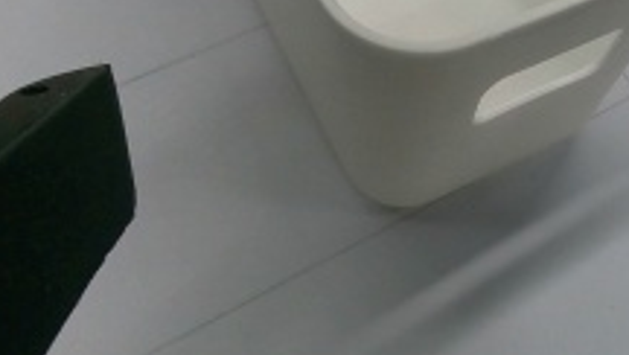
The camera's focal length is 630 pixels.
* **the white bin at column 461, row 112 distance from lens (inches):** 5.6
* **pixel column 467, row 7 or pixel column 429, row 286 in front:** pixel column 429, row 286
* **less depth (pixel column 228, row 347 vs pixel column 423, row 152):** pixel column 423, row 152
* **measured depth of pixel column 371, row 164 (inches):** 6.8
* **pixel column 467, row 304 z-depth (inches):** 7.4
